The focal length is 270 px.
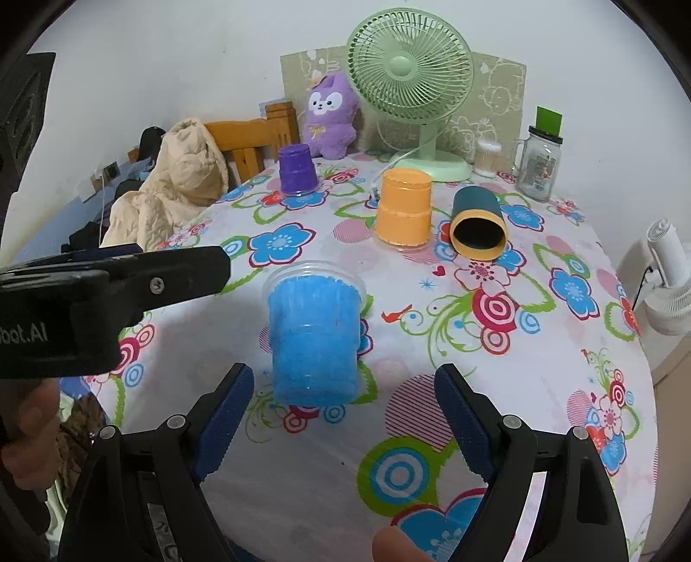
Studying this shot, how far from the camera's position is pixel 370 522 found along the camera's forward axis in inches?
4.61

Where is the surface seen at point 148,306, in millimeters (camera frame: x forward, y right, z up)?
(64, -59, -3)

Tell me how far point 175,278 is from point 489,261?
0.301 meters

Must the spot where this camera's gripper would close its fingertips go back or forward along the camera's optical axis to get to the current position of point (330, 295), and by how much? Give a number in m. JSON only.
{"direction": "forward", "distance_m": 0.034}

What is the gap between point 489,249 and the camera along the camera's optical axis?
278mm

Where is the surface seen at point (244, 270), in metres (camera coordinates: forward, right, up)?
(0.291, -0.114, 0.028)

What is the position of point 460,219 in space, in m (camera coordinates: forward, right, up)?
(0.255, 0.124, 0.080)

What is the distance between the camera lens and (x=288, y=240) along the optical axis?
1.071ft

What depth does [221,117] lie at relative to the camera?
65.4 cm

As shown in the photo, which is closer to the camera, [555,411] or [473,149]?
[555,411]

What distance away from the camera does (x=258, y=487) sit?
0.443 ft

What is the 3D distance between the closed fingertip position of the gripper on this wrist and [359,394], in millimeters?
65

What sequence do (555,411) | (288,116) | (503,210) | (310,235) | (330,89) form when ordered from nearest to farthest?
(555,411) < (310,235) < (503,210) < (330,89) < (288,116)

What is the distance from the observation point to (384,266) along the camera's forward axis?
0.277 meters

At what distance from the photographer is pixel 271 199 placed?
422 mm

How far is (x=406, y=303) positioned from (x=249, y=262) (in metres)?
0.186

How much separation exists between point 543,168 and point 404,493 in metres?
0.537

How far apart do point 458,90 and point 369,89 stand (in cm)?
14.8

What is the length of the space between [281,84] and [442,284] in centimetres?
68.5

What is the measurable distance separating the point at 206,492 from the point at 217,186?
0.848 metres

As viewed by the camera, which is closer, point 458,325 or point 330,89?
point 458,325

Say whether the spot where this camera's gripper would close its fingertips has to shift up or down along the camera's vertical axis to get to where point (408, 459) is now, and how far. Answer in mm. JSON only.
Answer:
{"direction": "down", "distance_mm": 70}

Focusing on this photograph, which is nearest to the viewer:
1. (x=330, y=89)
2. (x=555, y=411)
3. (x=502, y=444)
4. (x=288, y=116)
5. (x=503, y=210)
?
(x=502, y=444)

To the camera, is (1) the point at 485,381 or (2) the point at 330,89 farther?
(2) the point at 330,89

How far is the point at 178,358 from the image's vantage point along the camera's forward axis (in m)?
0.210

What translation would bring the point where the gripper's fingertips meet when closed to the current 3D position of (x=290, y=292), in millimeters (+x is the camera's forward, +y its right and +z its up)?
(34, -34, 39)

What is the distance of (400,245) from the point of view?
0.285 m
